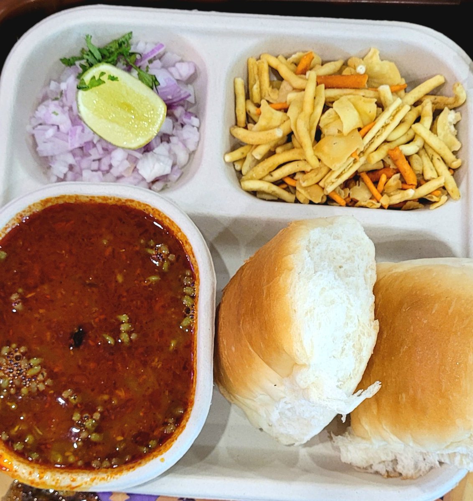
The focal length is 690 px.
Say the depth of the lime slice at pixel <120, 107>. Tell me briefly. -> Roughly 11.7 in from the viewpoint.
Whats the length of the cilantro garnish at pixel <110, 57>
Tell me briefly. -> 1.7 in or so.
Is the cilantro garnish at pixel <110, 57> or the white bread roll at pixel <299, 328> the nearer one? Answer in a sentence. -> The white bread roll is the nearer one.
Test: the lime slice at pixel <120, 107> width greater than 2 in? Yes or no? -> No.
How far from the camera would you say the orange carrot-like sev strip at pixel <342, 81> is? Tell me briefly. -> Estimated at 12.3 in.
narrower than 1 in, the white bread roll at pixel <299, 328>? Yes or no? -> No.
